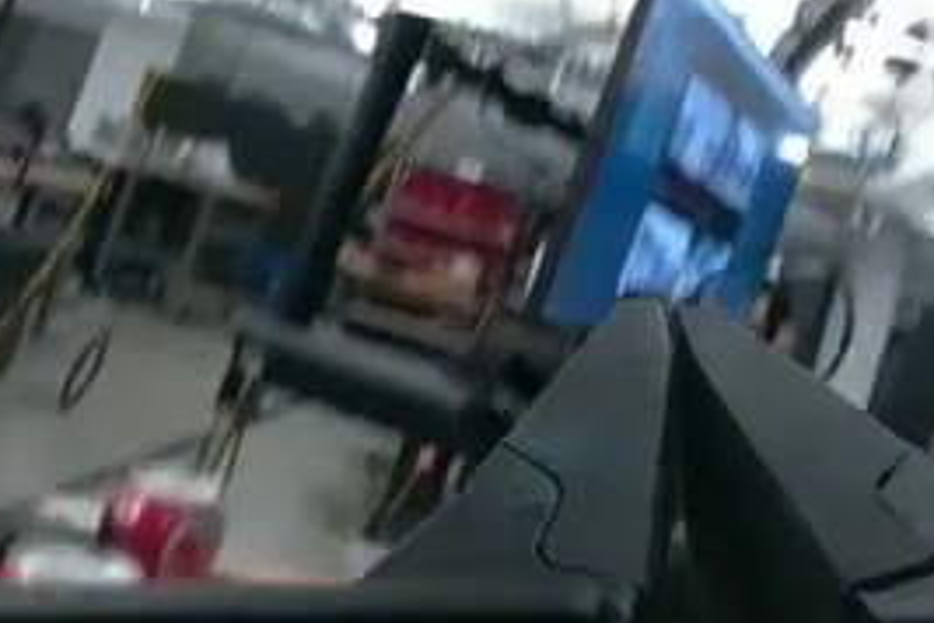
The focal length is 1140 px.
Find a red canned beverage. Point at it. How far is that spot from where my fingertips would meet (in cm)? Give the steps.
Where the fingertips would meet: at (674, 352), depth: about 11.0 cm
Red canned beverage: at (166, 505), depth: about 59.9 cm
Forward = object depth - fingertip depth = 59.9 - 11.0 = 48.9 cm
Right of the fingertips: about -22.4 cm
Down from the fingertips: about 16.7 cm
Total distance = sqrt(forward^2 + right^2 + down^2) = sqrt(48.9^2 + (-22.4)^2 + 16.7^2) = 56.3 cm
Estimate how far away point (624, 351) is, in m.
0.092
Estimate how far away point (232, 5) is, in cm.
520.5
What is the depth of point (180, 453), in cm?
413.9
